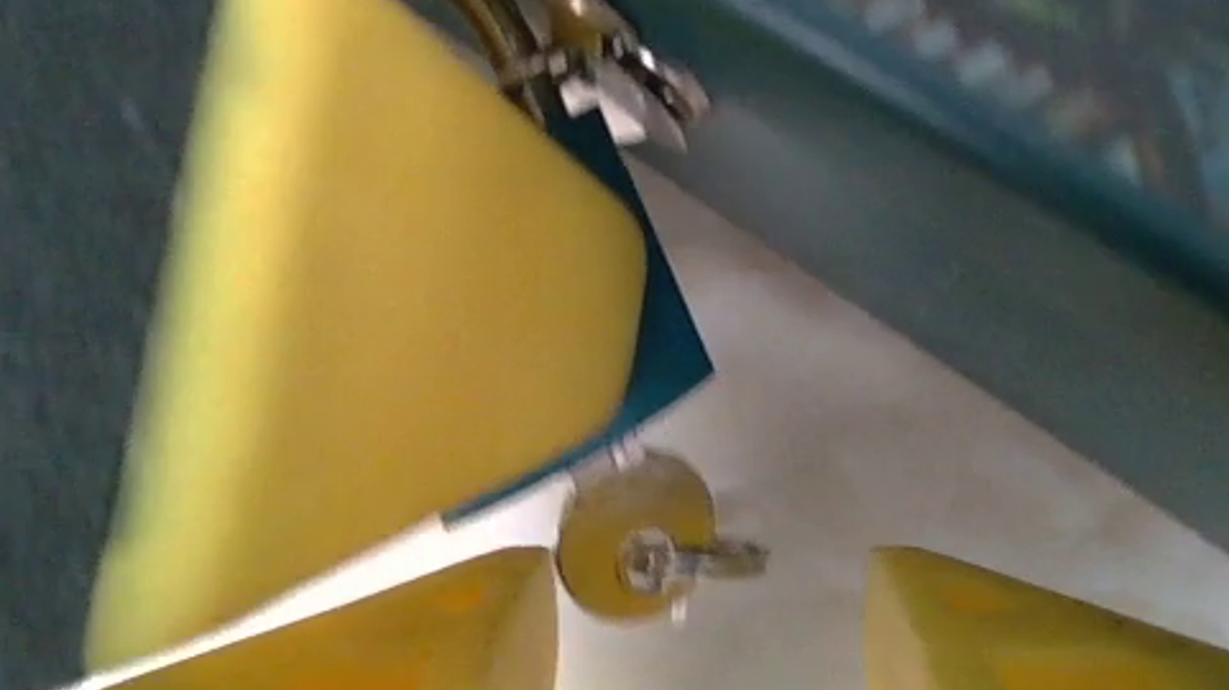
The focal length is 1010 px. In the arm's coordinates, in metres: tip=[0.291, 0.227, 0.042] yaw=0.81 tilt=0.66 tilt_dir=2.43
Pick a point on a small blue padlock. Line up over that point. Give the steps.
Small blue padlock: at (665, 336)
Going straight down, the gripper lands at: (720, 553)
Offset right in the image ≈ -0.003 m
Offset up in the image ≈ 0.022 m
Image right, in the arm's axes = (cos(yaw), sin(yaw)) = (cos(0.81), sin(0.81)) = (0.689, 0.724)
Image up, in the arm's axes = (-sin(yaw), cos(yaw)) = (-0.724, 0.689)
Move = offset right · image right + offset up · image up = -0.003 · (0.689, 0.724) + 0.022 · (-0.724, 0.689) = (-0.018, 0.013) m
Target = tip + move = (0.291, 0.227) + (-0.018, 0.013) = (0.273, 0.240) m
Length of the move = √((-0.018)² + 0.013²) = 0.022 m
Lined up before moving (within 0.02 m)? 0.022 ≥ 0.02, so no
